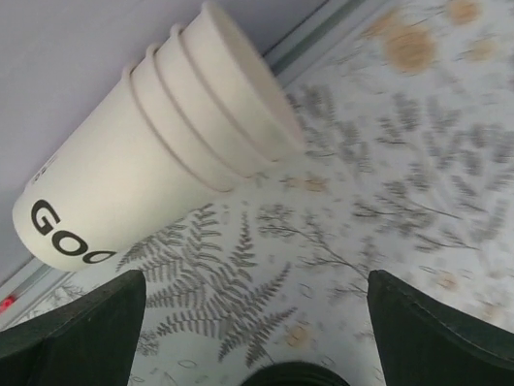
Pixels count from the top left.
Determine whether the cup @ (112, 188) is wider than 10 centimetres. True or false?
Answer:
False.
